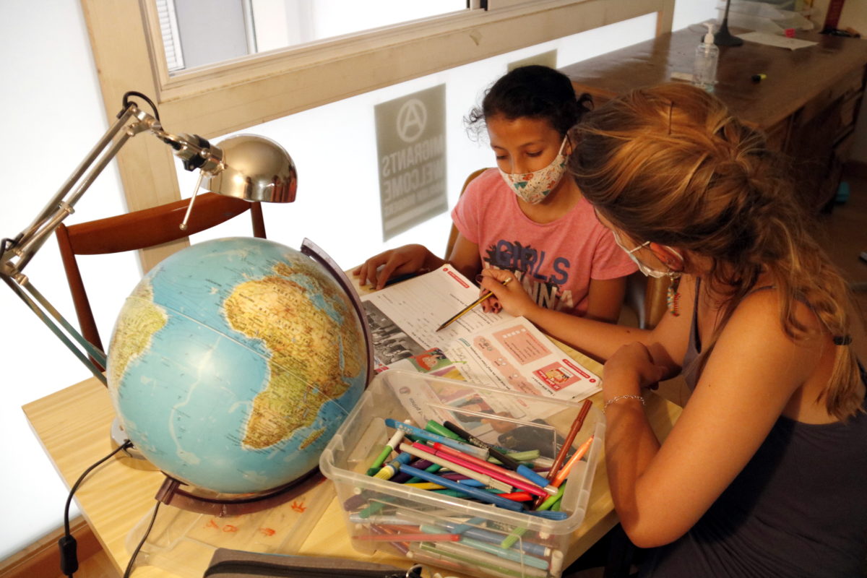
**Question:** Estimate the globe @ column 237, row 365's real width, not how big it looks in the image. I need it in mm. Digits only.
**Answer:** 272

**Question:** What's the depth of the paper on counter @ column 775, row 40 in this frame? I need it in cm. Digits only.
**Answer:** 270.5

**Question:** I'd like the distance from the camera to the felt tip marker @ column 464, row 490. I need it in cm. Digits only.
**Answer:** 95.4

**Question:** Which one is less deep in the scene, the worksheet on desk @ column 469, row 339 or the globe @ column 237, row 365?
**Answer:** globe

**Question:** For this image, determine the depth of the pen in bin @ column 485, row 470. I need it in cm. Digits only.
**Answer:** 97.8

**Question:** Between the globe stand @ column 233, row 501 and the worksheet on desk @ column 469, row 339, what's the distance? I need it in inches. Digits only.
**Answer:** 16.9

